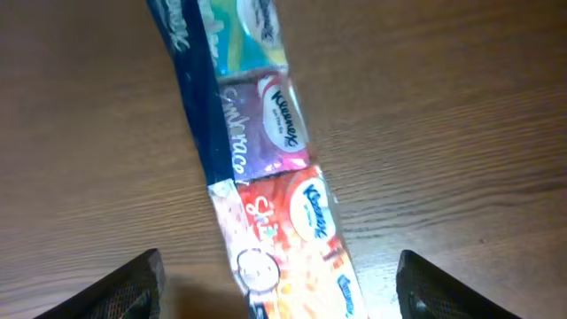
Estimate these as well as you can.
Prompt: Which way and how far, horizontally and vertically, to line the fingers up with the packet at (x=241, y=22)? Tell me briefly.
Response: Approximately 20 millimetres to the left and 74 millimetres up.

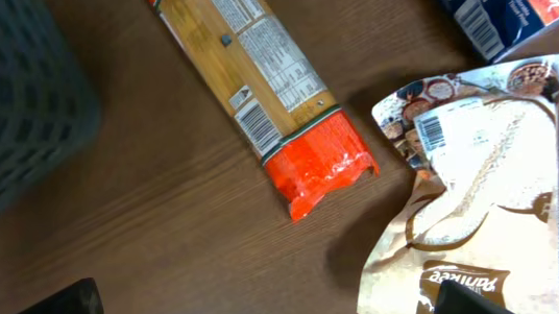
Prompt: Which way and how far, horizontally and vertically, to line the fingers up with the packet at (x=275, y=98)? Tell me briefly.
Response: Approximately 4 millimetres to the right and 9 millimetres up.

